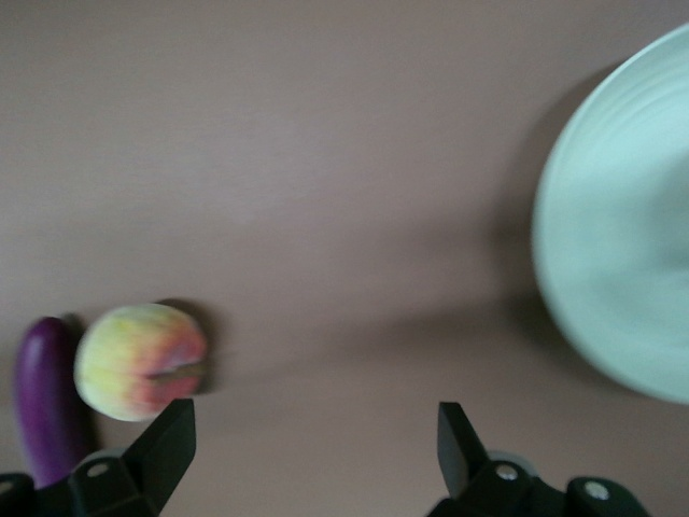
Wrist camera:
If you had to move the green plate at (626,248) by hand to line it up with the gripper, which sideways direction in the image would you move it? Left.
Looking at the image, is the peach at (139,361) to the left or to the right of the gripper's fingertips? Left.
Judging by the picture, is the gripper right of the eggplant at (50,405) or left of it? Right.
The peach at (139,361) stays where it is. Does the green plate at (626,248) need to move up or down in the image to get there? Down.
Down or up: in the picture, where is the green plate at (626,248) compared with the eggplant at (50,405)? Up.
